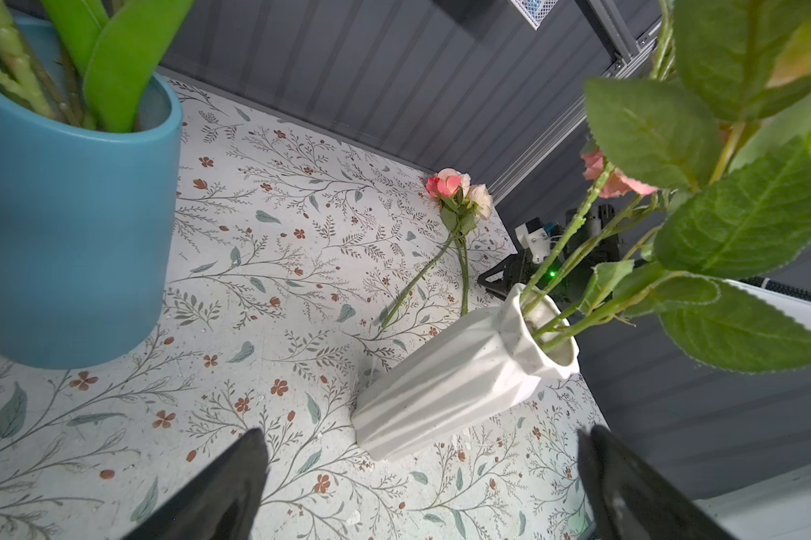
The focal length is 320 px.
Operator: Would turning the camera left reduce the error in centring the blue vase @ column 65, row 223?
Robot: Yes
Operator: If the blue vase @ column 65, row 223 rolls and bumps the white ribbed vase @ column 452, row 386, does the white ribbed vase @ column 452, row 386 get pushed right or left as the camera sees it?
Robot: Right
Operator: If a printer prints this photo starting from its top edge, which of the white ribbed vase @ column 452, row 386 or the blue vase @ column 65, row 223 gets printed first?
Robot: The blue vase
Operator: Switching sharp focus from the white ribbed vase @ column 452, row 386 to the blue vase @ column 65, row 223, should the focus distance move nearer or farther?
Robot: Nearer
